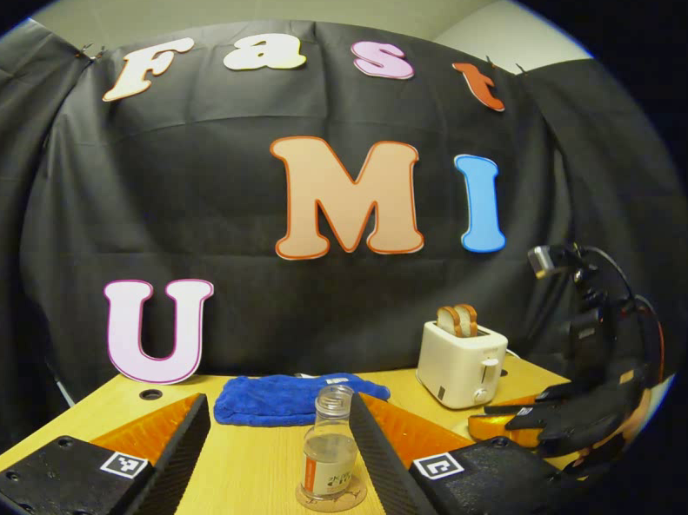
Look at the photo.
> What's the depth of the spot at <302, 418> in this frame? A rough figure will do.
40 cm
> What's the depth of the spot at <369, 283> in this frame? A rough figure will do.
64 cm
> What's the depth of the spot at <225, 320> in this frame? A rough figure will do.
57 cm
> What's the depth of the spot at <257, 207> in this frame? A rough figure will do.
58 cm
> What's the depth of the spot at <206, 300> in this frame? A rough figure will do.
56 cm
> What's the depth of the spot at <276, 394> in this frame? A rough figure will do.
46 cm
